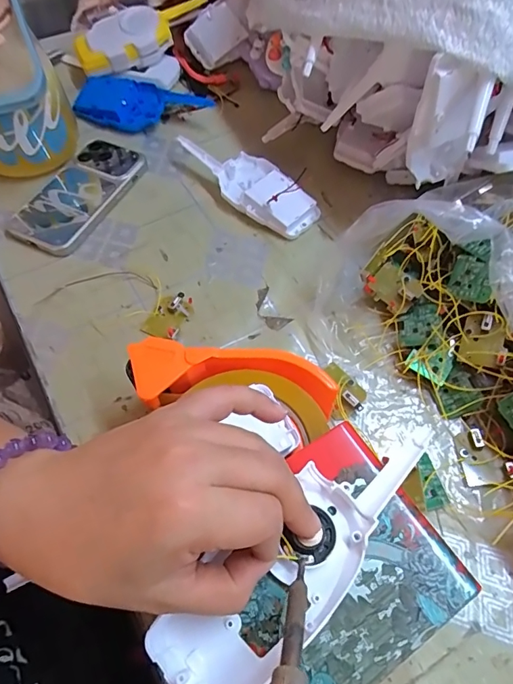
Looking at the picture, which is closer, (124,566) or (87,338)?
(124,566)

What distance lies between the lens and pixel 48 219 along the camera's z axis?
1.752 ft

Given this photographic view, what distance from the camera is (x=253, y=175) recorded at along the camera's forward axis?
1.547 feet

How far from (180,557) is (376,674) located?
110 millimetres

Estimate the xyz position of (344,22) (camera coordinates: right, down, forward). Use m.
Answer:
(0.069, -0.245, 0.357)

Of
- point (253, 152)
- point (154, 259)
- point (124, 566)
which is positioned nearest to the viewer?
point (124, 566)

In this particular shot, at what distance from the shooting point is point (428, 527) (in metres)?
0.223

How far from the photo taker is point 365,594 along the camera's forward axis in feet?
0.679

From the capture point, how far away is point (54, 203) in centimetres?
51.7

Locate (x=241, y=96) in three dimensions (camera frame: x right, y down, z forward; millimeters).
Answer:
(-16, -291, 552)

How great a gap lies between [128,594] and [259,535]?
0.055 metres

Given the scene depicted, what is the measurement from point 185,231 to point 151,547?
34.5cm

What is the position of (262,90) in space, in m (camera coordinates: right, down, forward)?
(0.009, -0.295, 0.546)

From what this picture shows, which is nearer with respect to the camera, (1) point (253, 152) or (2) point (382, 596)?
(2) point (382, 596)

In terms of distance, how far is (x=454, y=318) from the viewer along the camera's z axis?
1.170 ft

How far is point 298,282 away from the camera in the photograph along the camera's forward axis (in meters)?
0.419

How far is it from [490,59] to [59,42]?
528mm

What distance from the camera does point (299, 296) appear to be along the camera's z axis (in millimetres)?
411

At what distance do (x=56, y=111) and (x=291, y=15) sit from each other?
0.240 m

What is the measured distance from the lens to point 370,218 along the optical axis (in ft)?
1.112

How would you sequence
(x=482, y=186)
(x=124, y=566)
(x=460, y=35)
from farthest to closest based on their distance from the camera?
(x=482, y=186), (x=460, y=35), (x=124, y=566)

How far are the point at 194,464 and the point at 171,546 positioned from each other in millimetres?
30

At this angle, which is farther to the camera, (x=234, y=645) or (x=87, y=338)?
(x=87, y=338)
